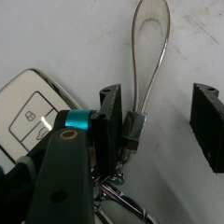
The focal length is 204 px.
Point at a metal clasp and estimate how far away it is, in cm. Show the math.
Position in the image: (134, 131)
Edge pixels: (126, 147), (136, 112)
Span in the image = √((136 − 126)² + (147 − 112)²) = 36 px
Real span ≈ 1.7 cm
Distance from the camera = focal length × real span / span in the image = 204 × 1.7 / 36 = 9.6 cm
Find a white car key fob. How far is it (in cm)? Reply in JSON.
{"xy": [22, 117], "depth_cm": 10.7}
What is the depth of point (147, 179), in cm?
10.1
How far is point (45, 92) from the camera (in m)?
0.110
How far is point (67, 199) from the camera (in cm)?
4.5
